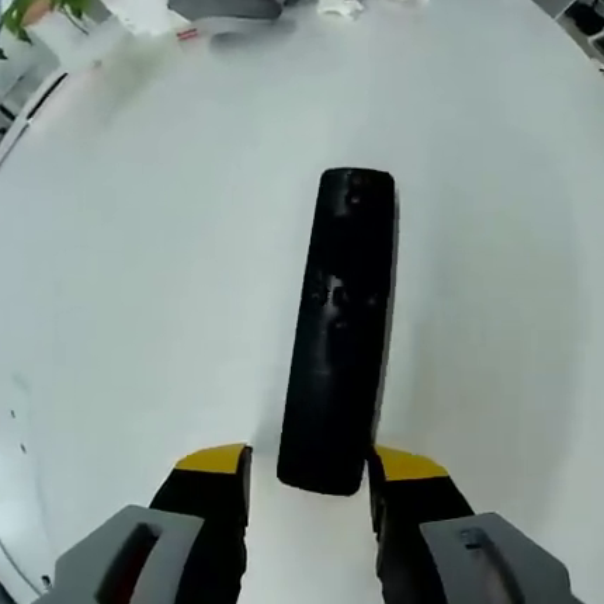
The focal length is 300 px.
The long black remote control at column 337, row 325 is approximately 4.1 centimeters in width.
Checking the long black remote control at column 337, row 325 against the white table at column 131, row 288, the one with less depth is the long black remote control.
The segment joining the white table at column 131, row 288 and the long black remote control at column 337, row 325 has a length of 13.1 centimeters.
